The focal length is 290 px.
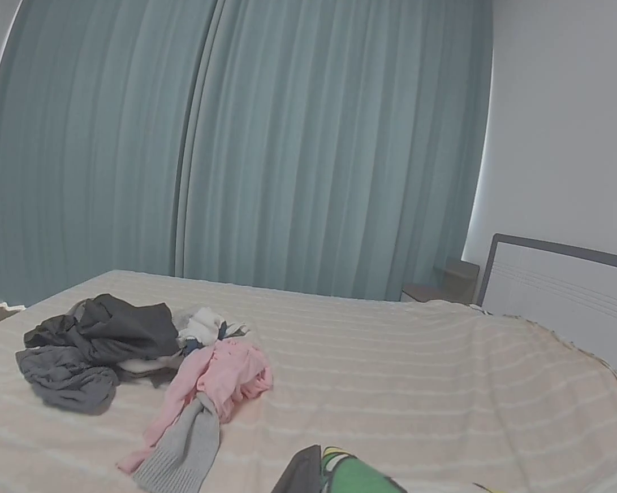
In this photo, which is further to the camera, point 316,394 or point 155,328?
point 316,394

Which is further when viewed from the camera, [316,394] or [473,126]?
[473,126]

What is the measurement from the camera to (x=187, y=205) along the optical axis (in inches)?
61.51

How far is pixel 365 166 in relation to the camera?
1.623 meters

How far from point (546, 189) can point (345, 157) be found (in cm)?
104.9

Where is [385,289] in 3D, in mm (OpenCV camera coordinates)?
(475, 256, 1746)

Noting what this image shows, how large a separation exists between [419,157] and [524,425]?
156.3cm

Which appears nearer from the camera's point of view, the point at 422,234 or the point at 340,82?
the point at 340,82

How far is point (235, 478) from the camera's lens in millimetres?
315

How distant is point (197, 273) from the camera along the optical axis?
1622 millimetres

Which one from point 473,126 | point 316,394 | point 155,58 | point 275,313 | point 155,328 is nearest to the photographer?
point 155,328

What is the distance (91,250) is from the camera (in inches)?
61.35

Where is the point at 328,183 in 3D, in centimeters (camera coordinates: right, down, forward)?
(10.9, -34.7, 162.2)

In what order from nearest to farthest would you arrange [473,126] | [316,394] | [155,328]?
[155,328] < [316,394] < [473,126]

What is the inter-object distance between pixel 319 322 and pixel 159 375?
1.967ft

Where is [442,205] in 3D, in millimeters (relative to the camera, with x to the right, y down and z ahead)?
(838, -277, 1761)

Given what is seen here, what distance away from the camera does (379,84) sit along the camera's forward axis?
1.585m

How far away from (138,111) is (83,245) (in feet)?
2.780

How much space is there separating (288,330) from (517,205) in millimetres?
1339

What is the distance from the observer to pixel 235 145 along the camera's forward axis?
5.155ft

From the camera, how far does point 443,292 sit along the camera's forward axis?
1.739 metres

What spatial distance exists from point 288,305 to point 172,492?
90.9 centimetres

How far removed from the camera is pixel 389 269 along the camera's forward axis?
172.4 cm
